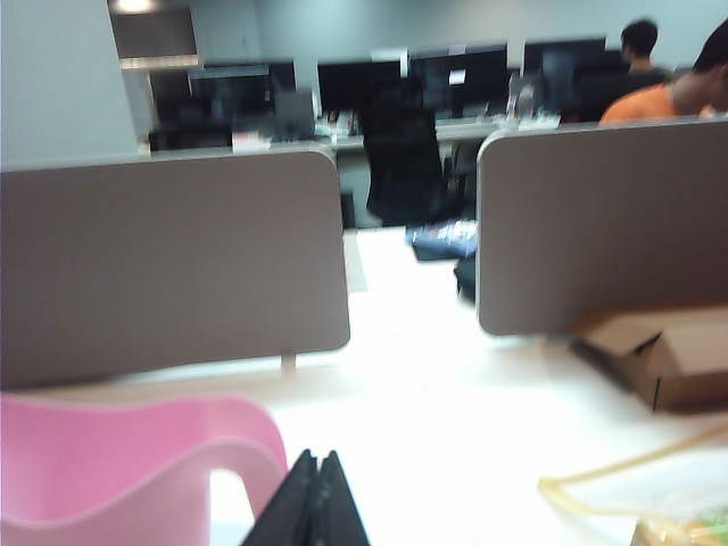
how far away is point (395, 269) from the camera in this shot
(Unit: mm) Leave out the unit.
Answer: 1204
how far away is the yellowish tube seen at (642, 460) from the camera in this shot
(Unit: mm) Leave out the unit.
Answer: 587
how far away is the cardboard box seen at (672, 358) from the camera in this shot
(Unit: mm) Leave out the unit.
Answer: 614
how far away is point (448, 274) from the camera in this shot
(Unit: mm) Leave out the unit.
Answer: 1153
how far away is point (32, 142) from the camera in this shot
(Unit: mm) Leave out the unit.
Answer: 1992
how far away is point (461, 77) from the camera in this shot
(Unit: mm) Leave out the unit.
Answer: 3840
